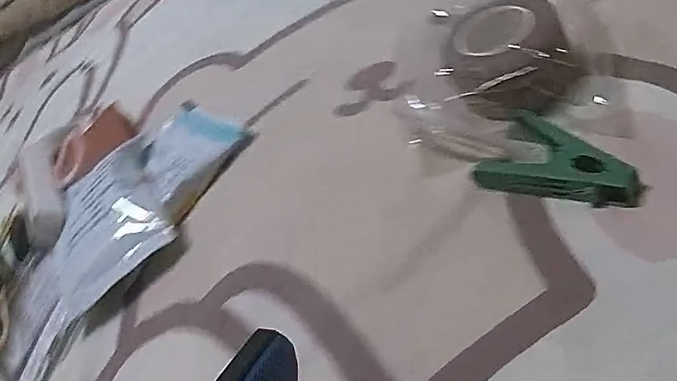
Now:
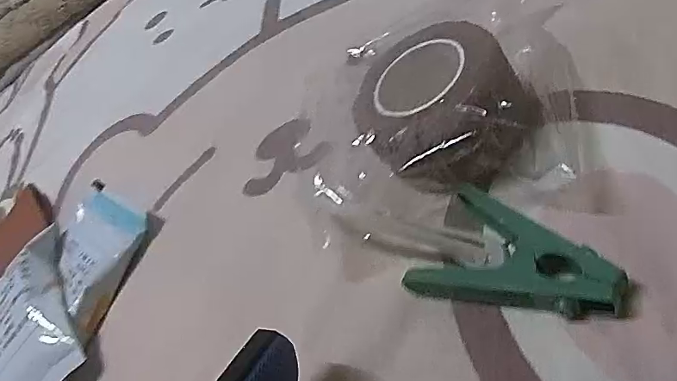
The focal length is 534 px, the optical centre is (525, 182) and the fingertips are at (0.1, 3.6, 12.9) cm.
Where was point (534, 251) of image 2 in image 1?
[572, 154]
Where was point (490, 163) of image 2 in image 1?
[547, 92]
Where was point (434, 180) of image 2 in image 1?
[501, 105]
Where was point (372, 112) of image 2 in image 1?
[455, 53]
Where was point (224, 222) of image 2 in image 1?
[317, 134]
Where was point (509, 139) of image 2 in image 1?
[563, 76]
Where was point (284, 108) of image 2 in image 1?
[372, 52]
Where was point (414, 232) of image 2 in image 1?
[481, 145]
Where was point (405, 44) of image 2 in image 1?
[482, 8]
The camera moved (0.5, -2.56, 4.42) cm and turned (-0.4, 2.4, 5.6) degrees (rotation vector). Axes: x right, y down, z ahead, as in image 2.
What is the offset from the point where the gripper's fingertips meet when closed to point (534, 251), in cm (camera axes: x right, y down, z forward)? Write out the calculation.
In image 1: (572, 154)
Lens distortion: small
Corrected for the turn = (572, 154) rotated by (0.4, -2.4, -5.6) degrees = (546, 147)
Disparity in y = 147 - 251 = -104 px
Pixels from centre = 147 - 182 = -35 px
Depth = (focal length * move down - pixels from centre * move ahead) / disparity = (534 * (-2.56) - (-35) * 4.42) / (-104) = (-1367.04 - (-154.7)) / (-104) = -1212.34 / (-104) = 11.7 cm
Right of the camera = (x - centre x) * depth / focal length = (534 - 525) * 11.7 / 534 = 0.2 cm
Down from the camera = (y - centre y) * depth / focal length = (251 - 182) * 11.7 / 534 = 1.5 cm
Offset = (right, down, depth) - fingertips = (0.2, 1.5, 11.7) - (0.1, 3.6, 12.9) = (0.1, -2.1, -1.2) cm
If I closed now, would that point be between the fingertips? no
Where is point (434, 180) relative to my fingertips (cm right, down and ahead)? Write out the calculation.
In image 1: (501, 105)
Lens distortion: small
Corrected for the turn = (501, 105) rotated by (0.4, -2.4, -5.6) degrees = (471, 105)
Disparity in y = 105 - 180 = -75 px
Pixels from centre = 105 - 182 = -77 px
Depth = (focal length * move down - pixels from centre * move ahead) / disparity = (534 * (-2.56) - (-77) * 4.42) / (-75) = (-1367.04 - (-340.34)) / (-75) = -1026.7 / (-75) = 13.7 cm
Right of the camera = (x - centre x) * depth / focal length = (434 - 525) * 13.7 / 534 = -2.3 cm
Down from the camera = (y - centre y) * depth / focal length = (180 - 182) * 13.7 / 534 = -0.1 cm
Offset = (right, down, depth) - fingertips = (-2.3, -0.1, 13.7) - (0.1, 3.6, 12.9) = (-2.4, -3.7, 0.8) cm
If I closed now, would that point be between the fingertips? no
